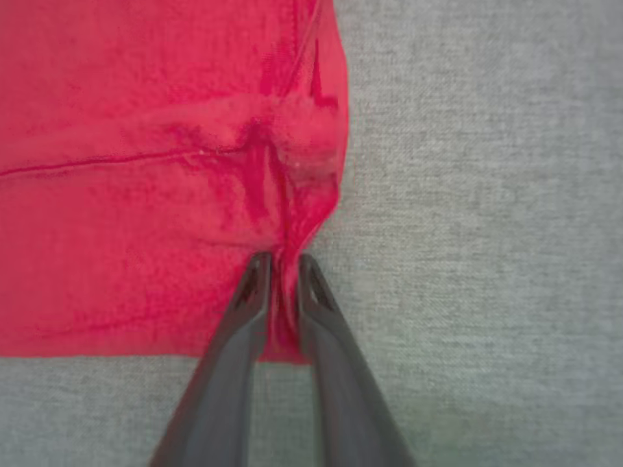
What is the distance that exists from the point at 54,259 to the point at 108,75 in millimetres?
63

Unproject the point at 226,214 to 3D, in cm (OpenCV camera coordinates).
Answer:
(-2.6, -0.6, 9.3)

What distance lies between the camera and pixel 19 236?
0.092 meters

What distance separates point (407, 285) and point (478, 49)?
0.241 feet

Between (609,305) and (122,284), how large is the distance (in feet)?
0.477

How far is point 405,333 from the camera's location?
9.9cm

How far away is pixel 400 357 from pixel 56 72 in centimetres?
14.3

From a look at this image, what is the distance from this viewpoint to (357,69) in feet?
0.323

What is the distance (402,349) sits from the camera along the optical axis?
0.099 meters

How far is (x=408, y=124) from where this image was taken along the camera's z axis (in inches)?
3.88

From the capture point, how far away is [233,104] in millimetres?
91

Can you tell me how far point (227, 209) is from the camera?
0.093 m

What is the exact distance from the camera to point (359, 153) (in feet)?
0.322

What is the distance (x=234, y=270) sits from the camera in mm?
94

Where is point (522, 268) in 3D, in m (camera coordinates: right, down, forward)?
(0.060, 0.010, 0.099)

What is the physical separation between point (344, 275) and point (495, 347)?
0.048 metres

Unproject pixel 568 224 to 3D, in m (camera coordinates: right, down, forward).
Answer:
(0.074, -0.003, 0.099)
